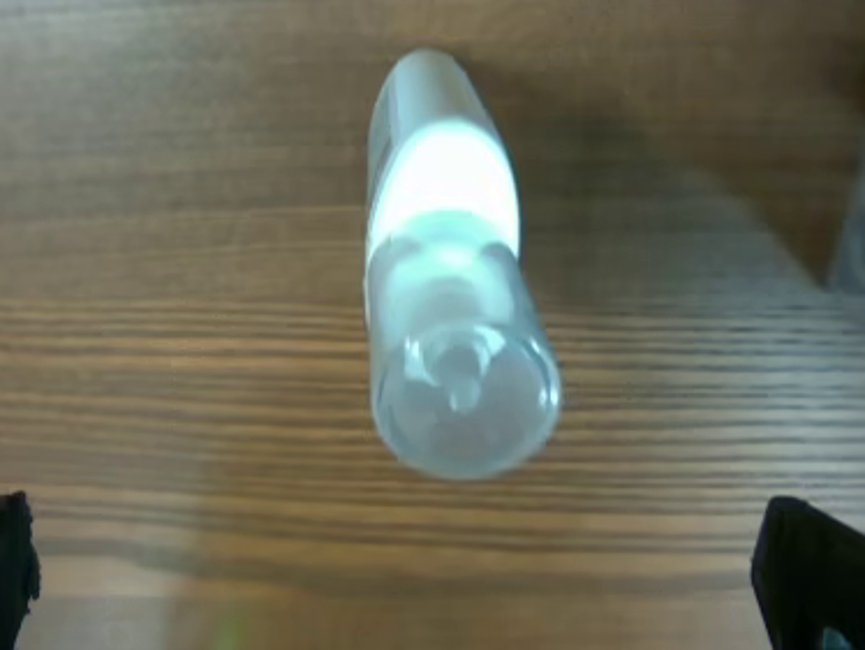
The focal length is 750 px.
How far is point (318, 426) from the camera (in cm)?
29.3
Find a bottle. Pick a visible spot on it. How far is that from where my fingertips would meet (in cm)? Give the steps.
Where the fingertips would meet: pixel (393, 533), depth ≈ 9.5 cm
Bottle: pixel (468, 380), depth ≈ 11.5 cm
Ahead = object depth - fingertip depth = 11.5 - 9.5 = 2.0 cm
Right of the fingertips ≈ 1.1 cm
Down from the fingertips ≈ -1.6 cm
Straight-line distance = √(ahead² + right² + down²) = √(2.0² + 1.1² + (-1.6)²) = 2.8 cm
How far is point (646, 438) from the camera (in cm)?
29.4
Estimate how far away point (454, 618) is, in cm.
33.9
